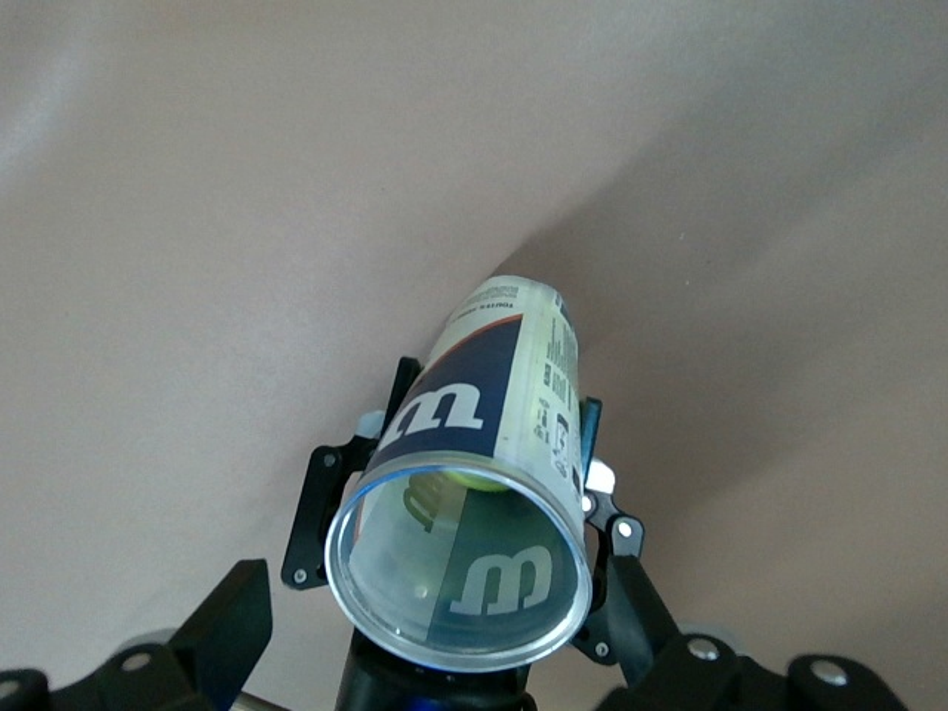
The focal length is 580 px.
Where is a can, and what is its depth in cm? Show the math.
Position in the image: (455, 548)
Edge pixels: (444, 333), (463, 671)
Span in the image = √((463 − 444)² + (671 − 333)²) = 339 px
True span ≈ 14.9 cm
Distance = focal length × true span / span in the image = 580 × 14.9 / 339 = 25.5 cm
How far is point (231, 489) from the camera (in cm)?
43.4
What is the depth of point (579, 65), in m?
0.294
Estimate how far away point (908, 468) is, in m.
0.355
